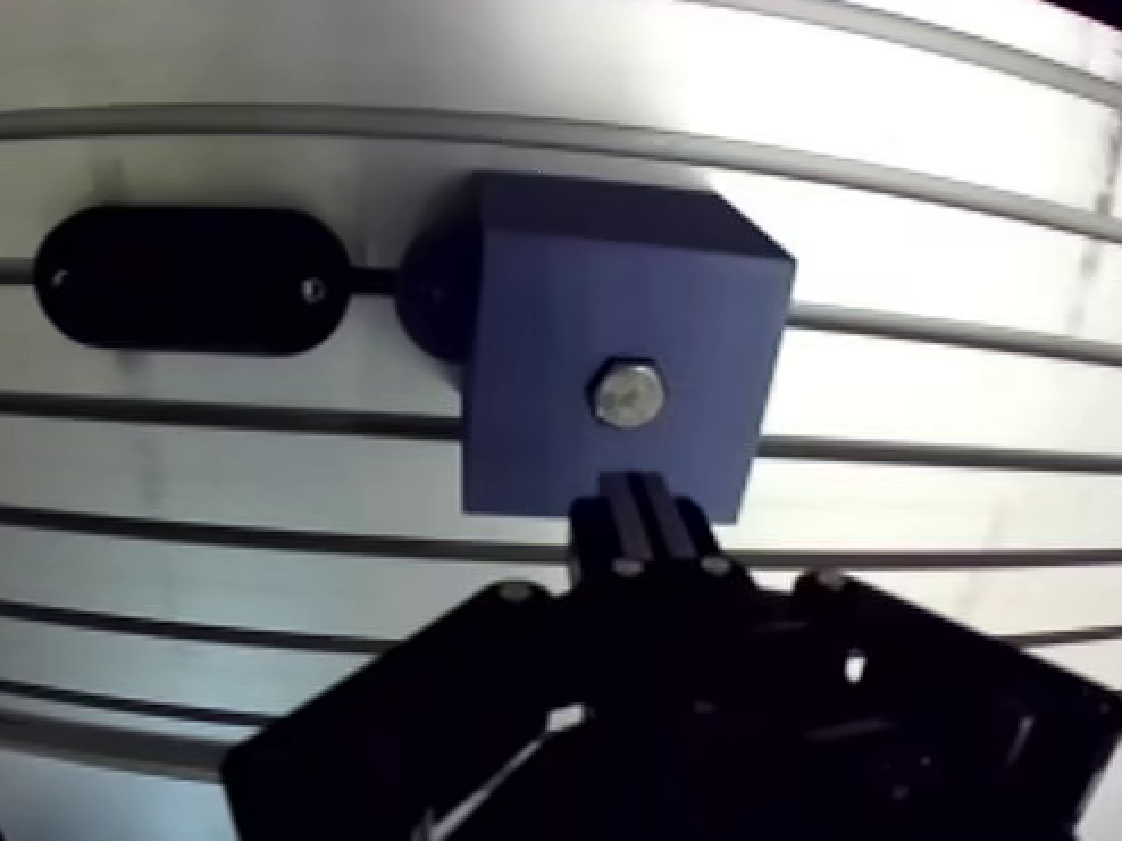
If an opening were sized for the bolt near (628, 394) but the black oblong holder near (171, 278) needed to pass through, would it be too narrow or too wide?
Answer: Too narrow.
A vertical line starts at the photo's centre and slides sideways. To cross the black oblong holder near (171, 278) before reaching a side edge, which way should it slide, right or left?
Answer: Left.
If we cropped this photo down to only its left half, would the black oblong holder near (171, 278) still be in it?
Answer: Yes.
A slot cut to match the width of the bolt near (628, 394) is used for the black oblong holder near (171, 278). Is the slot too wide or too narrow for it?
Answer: Too narrow.
